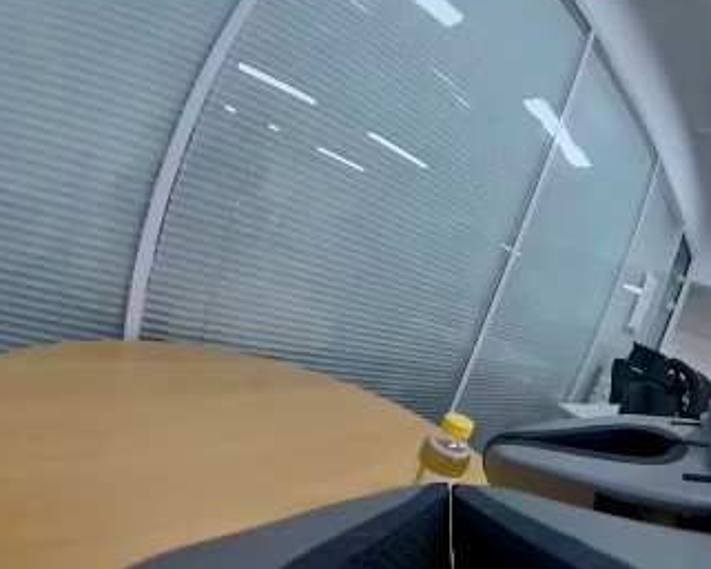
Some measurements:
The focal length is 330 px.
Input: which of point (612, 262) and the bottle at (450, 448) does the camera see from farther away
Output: point (612, 262)
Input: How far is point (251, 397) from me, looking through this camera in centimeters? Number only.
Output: 64.7
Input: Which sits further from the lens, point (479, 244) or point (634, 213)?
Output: point (634, 213)
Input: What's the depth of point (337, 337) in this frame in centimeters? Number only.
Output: 98.1
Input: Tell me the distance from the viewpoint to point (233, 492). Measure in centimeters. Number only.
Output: 38.6
